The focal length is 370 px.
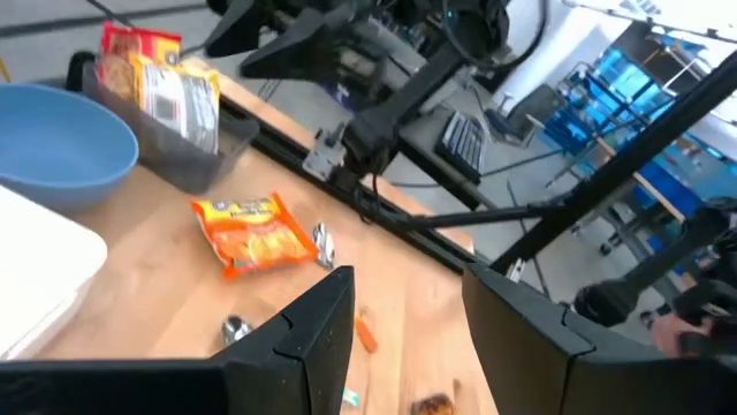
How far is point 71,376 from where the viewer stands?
3.5 centimetres

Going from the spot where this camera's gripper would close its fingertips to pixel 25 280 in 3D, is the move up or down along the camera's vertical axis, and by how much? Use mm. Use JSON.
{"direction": "down", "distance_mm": 30}

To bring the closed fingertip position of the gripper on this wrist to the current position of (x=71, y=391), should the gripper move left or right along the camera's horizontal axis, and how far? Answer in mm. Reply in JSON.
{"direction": "left", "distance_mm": 39}

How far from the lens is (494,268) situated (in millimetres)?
755

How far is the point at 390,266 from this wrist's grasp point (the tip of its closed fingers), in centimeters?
55.1

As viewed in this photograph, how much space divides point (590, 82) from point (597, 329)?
18.187 feet

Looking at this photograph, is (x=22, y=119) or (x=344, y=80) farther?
(x=22, y=119)

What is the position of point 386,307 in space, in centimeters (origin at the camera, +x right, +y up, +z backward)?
(2.3, -14.7, -57.7)

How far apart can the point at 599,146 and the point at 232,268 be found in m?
5.231

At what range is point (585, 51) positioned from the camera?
460.6cm

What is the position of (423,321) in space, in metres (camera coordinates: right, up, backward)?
(0.084, -0.177, -0.603)

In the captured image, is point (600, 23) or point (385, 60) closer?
point (385, 60)

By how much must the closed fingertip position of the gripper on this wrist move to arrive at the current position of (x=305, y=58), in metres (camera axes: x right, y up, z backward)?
(-0.063, 0.143, -0.192)

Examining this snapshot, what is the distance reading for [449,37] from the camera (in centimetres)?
57.4

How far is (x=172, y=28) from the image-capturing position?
2619 millimetres

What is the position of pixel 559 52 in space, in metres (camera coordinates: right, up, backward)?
(2.392, 2.028, -4.715)

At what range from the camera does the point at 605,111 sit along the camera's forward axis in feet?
15.150

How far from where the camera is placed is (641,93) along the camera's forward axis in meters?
4.455

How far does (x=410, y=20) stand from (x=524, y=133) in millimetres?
4020

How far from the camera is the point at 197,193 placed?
0.514 meters

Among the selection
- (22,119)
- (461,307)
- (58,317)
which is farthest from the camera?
(461,307)

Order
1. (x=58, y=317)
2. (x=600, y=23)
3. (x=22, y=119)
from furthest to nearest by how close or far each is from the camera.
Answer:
(x=600, y=23) → (x=22, y=119) → (x=58, y=317)

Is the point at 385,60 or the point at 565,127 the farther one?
the point at 565,127

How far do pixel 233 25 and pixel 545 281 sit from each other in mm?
3292

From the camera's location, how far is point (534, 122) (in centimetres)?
416.9

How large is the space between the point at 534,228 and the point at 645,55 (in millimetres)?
5092

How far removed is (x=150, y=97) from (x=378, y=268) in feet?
1.366
